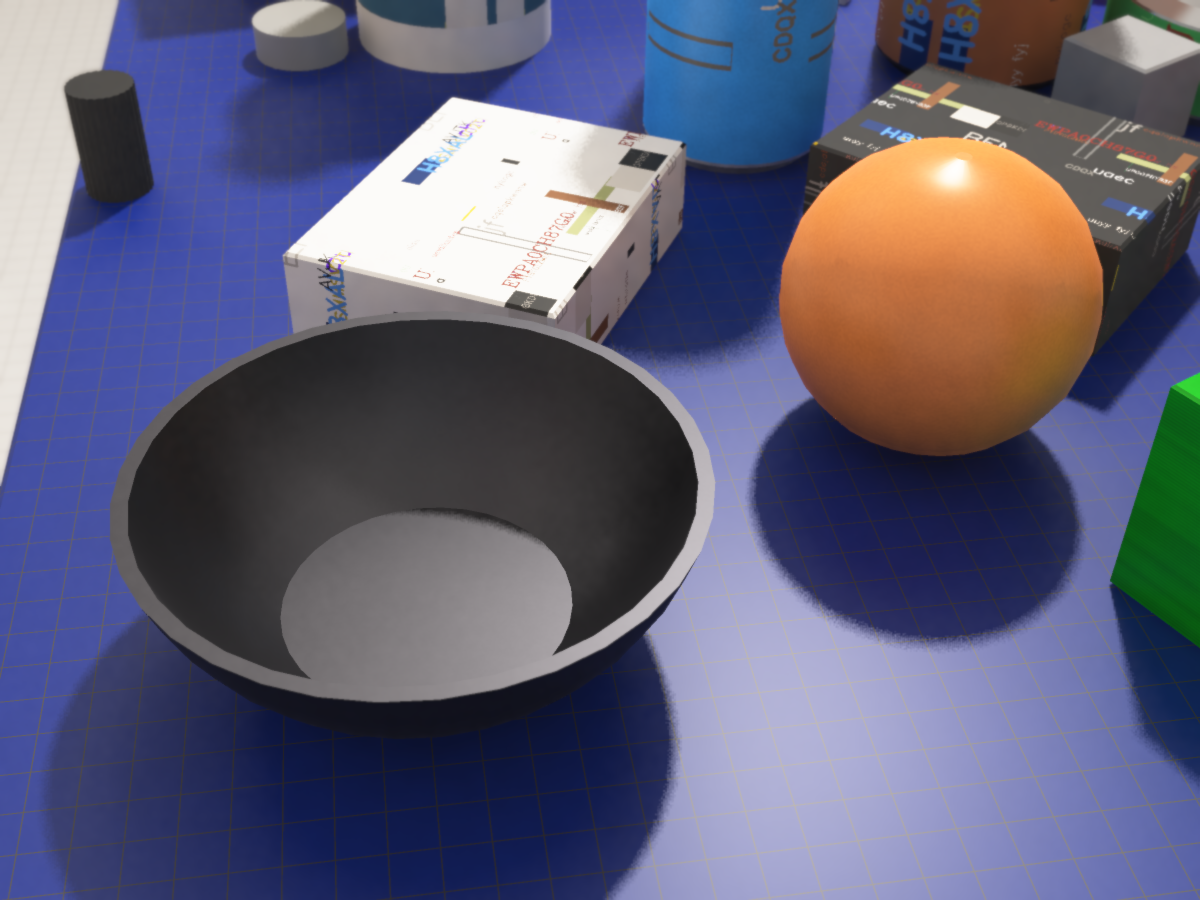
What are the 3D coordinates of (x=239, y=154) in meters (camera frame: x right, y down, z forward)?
(-0.105, -0.086, 0.433)

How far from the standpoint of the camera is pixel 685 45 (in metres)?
0.406

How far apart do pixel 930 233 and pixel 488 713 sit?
0.127m

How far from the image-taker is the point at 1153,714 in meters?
0.271

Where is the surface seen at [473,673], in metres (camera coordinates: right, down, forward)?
(-0.023, 0.041, 0.271)

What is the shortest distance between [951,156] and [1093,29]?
0.575 feet

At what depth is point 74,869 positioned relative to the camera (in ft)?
0.795

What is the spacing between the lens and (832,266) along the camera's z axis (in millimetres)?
296

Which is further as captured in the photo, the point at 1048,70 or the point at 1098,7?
the point at 1098,7

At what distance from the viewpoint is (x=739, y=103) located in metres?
0.410

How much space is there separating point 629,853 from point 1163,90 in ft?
0.965

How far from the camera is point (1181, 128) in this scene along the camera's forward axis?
446 mm

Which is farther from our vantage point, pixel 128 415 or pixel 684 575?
pixel 128 415

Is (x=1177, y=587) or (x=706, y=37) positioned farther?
(x=706, y=37)

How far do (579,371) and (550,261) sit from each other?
0.162 ft

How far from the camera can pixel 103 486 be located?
31.7 centimetres

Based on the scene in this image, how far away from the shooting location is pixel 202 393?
0.935 ft
